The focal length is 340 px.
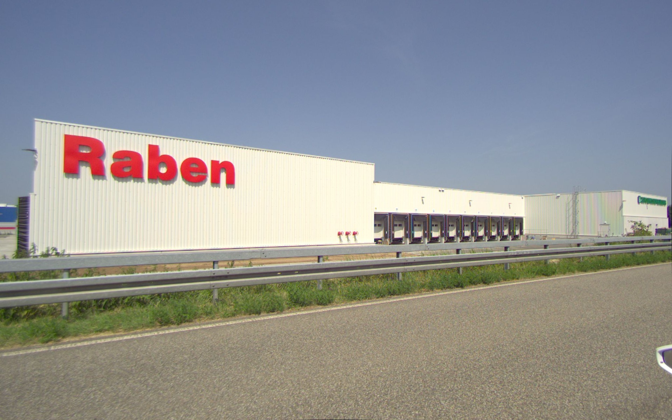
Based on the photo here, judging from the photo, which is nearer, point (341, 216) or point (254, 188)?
point (254, 188)

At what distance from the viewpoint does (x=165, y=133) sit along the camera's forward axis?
23.2 m

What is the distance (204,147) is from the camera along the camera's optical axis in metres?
24.6

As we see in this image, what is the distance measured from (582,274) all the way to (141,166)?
78.2 ft

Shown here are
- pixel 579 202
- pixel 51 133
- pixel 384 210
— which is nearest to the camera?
pixel 51 133

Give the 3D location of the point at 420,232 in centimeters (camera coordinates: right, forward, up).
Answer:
(1266, 5313, -296)

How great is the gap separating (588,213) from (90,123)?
234ft

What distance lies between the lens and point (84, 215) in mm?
20642

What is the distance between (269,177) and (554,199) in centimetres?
5994

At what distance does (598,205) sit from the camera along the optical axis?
59.6m

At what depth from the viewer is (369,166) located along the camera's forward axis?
1310 inches

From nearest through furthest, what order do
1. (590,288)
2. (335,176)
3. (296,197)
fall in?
(590,288), (296,197), (335,176)

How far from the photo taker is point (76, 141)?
20.4 m

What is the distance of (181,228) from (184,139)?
19.4ft

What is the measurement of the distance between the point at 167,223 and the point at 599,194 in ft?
221

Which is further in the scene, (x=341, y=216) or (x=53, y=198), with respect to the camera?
(x=341, y=216)

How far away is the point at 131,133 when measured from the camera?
869 inches

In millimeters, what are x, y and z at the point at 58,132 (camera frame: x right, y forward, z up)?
(-16267, 20047, 4450)

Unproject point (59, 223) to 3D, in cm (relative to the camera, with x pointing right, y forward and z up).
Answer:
(-1621, 2003, -59)

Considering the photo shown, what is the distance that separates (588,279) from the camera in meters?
8.32

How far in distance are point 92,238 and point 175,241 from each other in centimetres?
462

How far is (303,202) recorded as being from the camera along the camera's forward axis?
95.6 feet

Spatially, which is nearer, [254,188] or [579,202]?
[254,188]
